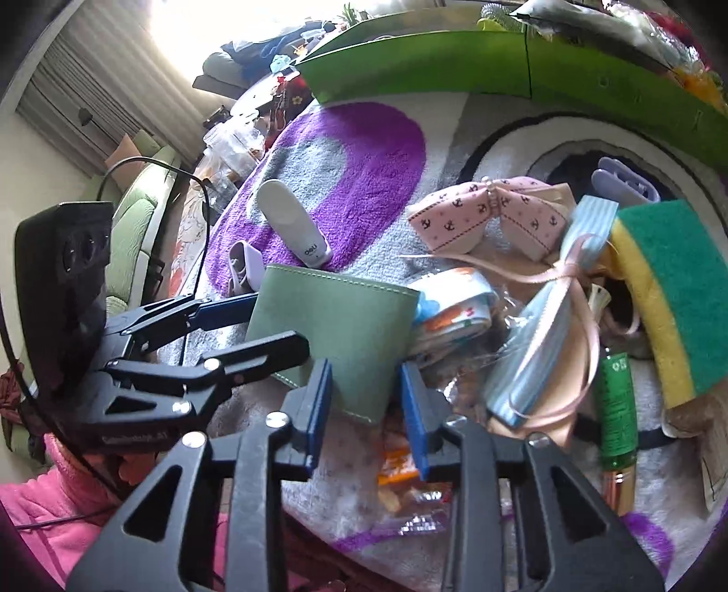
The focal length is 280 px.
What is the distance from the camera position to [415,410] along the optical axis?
8.5 centimetres

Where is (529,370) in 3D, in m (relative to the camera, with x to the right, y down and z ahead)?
(0.063, 0.028, 0.092)

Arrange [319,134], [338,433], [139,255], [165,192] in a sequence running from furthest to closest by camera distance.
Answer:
1. [165,192]
2. [139,255]
3. [319,134]
4. [338,433]

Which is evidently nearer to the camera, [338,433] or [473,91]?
[338,433]

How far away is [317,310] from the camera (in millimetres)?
127

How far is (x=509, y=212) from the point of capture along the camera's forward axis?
4.71 inches

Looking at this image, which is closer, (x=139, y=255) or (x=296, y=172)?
(x=296, y=172)

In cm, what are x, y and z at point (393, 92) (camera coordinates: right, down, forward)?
(3.0, -22.5, 24.5)

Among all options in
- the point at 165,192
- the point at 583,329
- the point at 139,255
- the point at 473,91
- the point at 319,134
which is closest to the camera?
the point at 583,329

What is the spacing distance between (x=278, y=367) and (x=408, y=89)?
0.289 metres

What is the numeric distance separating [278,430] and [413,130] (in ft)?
0.771

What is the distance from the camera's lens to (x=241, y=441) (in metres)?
0.068

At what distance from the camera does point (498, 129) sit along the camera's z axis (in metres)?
0.172

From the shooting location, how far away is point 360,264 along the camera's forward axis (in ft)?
0.555

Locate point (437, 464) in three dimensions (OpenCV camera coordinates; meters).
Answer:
(0.019, 0.046, 0.066)

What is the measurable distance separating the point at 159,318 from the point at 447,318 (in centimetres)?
15.6

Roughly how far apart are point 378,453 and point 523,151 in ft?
0.687

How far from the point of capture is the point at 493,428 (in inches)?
3.78

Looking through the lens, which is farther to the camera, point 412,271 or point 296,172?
point 296,172

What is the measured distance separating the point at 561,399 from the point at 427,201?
114 mm

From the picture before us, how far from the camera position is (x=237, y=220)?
9.75 inches

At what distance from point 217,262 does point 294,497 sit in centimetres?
20.5

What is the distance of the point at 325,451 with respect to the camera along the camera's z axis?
12.5cm
